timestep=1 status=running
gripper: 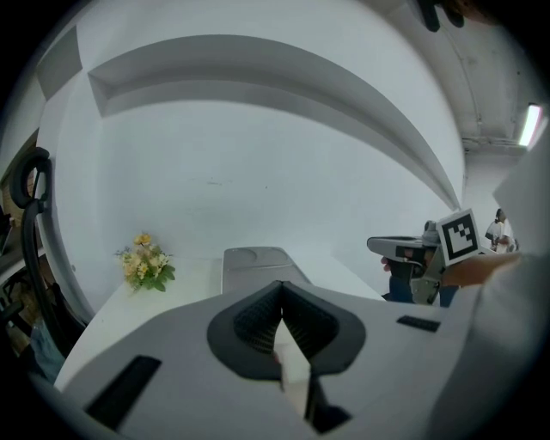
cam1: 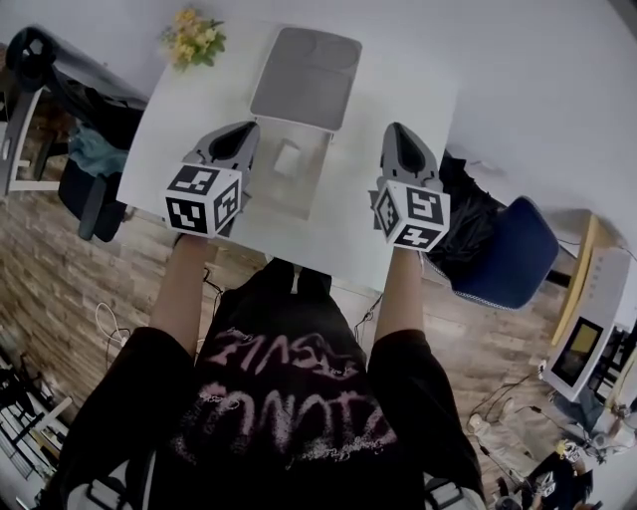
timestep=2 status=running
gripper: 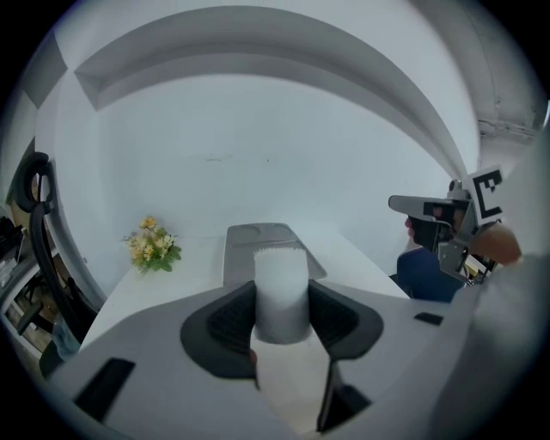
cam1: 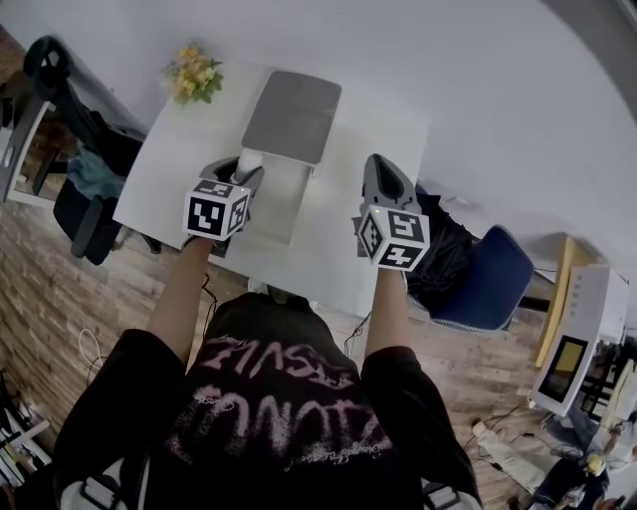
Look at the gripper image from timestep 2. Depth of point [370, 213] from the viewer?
around 0.583 m
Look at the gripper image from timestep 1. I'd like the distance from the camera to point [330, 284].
around 0.396 m
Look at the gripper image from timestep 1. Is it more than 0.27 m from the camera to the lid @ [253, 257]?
yes
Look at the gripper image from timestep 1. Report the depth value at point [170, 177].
around 0.343 m
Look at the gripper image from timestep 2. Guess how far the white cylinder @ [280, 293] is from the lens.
around 0.096 m
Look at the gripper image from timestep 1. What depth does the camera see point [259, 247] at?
around 0.425 m
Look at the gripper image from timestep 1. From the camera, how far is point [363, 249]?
around 0.653 m
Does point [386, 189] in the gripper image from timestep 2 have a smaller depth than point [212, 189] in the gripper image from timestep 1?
no
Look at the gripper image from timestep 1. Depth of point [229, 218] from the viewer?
around 0.429 m
